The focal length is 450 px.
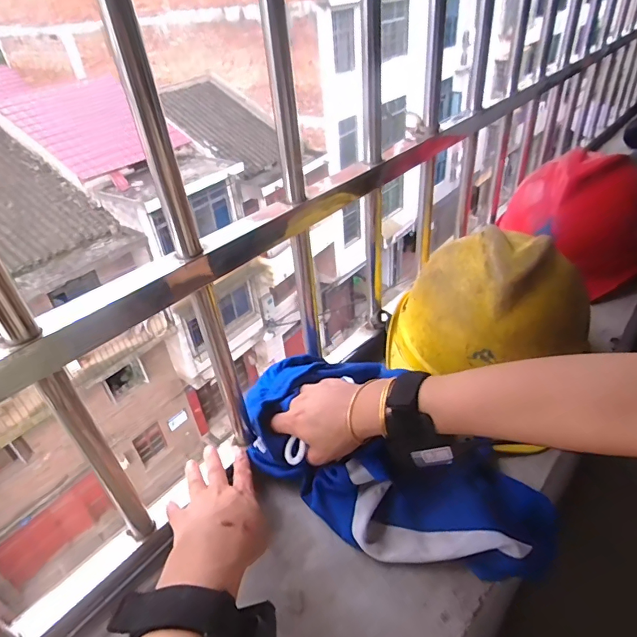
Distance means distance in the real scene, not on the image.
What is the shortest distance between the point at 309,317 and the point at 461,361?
161 mm

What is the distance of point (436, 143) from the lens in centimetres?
61.9

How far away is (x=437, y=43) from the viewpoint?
47.9 centimetres

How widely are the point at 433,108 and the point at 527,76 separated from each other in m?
0.334

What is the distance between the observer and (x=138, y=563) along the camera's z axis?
0.380 m

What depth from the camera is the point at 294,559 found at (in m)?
0.381

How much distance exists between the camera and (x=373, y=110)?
1.433ft

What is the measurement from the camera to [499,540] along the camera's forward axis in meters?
0.354

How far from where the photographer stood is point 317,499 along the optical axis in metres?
0.414

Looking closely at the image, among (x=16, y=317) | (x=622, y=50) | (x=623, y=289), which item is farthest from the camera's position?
(x=622, y=50)

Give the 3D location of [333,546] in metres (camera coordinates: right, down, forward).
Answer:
(0.013, 0.197, 0.387)

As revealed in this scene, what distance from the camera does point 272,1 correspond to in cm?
31.1

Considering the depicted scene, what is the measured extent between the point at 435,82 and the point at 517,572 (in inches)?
19.23

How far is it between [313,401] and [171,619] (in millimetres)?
195

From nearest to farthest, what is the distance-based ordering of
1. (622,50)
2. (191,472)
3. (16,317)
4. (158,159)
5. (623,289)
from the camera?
(16,317) → (158,159) → (191,472) → (623,289) → (622,50)

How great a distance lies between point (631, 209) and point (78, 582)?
0.782 m

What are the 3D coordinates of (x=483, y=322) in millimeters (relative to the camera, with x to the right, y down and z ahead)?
(161, 4, 436)

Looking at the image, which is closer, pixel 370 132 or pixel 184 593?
pixel 184 593

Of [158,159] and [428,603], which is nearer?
[158,159]

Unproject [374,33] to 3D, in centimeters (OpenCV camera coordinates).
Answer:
(5.0, -25.5, 40.0)

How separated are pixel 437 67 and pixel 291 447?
0.433 metres

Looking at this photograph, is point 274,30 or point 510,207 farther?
point 510,207

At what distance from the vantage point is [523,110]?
74.6cm
